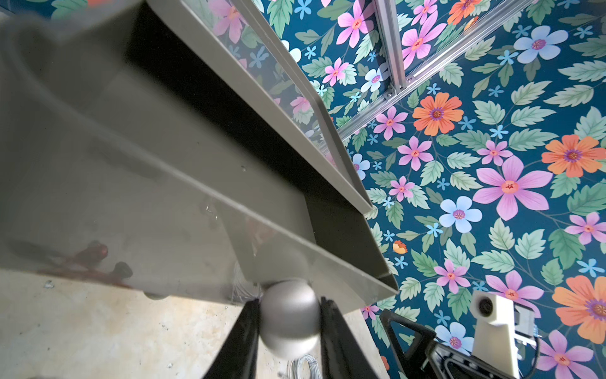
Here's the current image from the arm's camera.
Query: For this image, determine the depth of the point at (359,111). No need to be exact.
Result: 0.71 m
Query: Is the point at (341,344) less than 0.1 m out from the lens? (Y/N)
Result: Y
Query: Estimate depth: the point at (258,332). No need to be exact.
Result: 0.09 m
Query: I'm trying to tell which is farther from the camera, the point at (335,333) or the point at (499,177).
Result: the point at (499,177)
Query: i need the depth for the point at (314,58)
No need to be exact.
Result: 0.47 m
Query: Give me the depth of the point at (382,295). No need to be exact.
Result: 0.13 m
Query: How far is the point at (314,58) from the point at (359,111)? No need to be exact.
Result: 0.30 m
